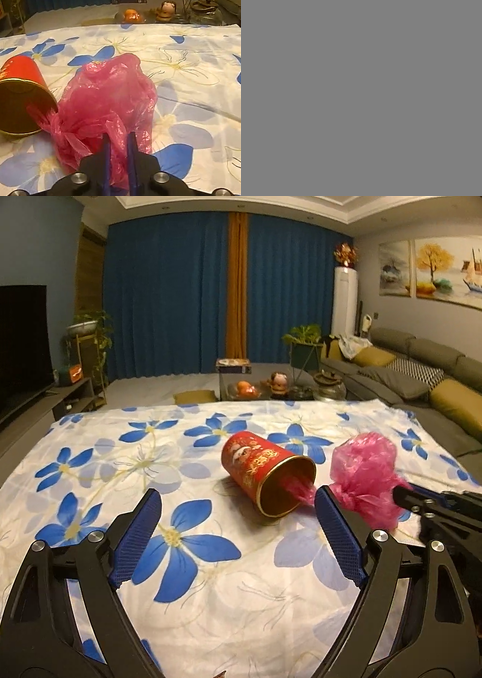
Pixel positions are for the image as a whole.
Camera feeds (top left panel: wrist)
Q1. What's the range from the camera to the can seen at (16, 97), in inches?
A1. about 7.7 inches

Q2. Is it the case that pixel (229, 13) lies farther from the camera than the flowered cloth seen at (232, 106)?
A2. yes

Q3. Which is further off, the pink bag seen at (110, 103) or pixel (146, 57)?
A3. pixel (146, 57)

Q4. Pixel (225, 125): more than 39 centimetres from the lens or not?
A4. no

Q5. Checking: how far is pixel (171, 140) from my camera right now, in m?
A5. about 0.175 metres

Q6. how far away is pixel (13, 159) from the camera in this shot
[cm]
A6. about 16.3 centimetres

